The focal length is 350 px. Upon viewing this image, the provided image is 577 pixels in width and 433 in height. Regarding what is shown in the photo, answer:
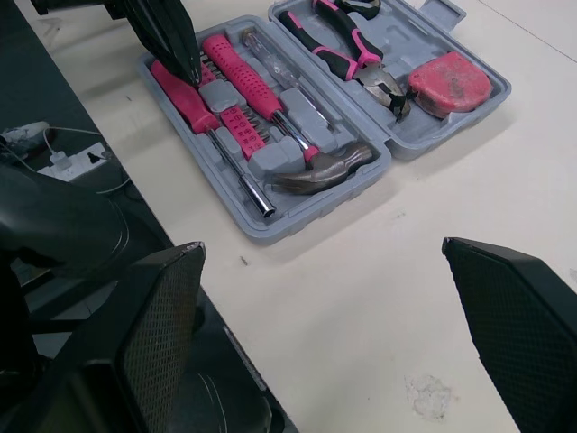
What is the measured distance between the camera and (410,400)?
20.2 centimetres

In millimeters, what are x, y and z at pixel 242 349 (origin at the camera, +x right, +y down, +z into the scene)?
(-29, 80, 217)

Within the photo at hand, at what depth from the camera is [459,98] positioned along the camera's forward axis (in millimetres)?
278

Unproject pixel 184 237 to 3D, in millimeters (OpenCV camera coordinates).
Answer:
(-73, 14, 246)

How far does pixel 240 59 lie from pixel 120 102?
10.8cm

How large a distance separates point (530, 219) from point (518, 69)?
169mm

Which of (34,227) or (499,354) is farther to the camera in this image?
(34,227)

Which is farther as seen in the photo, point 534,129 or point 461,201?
point 534,129

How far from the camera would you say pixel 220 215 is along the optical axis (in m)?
0.254

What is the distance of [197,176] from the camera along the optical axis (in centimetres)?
26.8

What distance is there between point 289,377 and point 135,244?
31.5 centimetres

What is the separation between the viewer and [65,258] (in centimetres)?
37.6

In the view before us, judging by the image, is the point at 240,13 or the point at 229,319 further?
the point at 240,13

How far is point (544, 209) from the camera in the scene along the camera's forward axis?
0.262 meters

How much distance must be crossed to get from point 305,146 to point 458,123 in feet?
0.386

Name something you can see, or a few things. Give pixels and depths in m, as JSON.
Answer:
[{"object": "pink-handled driver", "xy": [240, 175], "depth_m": 0.255}, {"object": "tool case", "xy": [312, 215], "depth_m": 0.241}]

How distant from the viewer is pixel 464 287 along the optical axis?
93 mm

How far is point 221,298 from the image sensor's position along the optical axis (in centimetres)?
22.7
